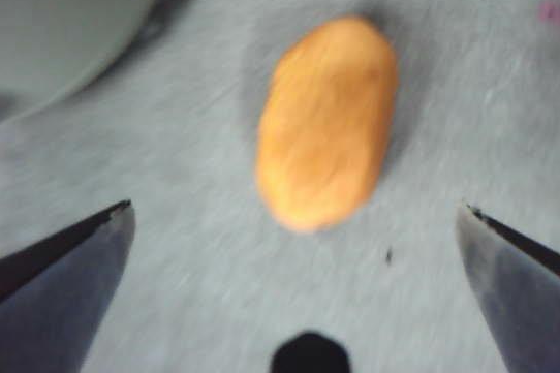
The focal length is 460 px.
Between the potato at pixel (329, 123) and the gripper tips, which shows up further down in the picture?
the gripper tips
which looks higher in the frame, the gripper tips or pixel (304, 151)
pixel (304, 151)
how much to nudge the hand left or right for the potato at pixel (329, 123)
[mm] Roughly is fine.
right 9 millimetres
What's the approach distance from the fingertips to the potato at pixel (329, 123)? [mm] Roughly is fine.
74 millimetres
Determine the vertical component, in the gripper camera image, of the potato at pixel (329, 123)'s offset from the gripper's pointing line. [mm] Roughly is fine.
up 3 millimetres
